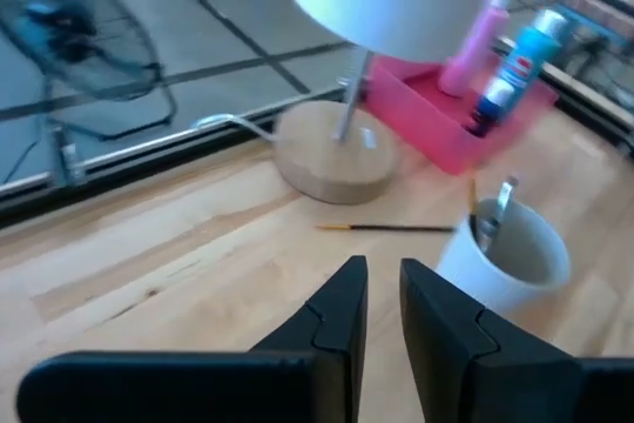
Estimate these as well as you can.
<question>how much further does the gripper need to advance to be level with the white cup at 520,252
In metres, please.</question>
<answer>Looks like 0.189 m.</answer>
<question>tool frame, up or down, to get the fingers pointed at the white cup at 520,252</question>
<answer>Shift down.</answer>
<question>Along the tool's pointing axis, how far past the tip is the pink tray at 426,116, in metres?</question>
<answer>About 0.388 m.</answer>
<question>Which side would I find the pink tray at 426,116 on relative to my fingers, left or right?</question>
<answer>Going by the photo, right.</answer>
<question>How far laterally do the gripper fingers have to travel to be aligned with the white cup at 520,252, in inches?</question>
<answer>Probably 5.2 in to the right.</answer>
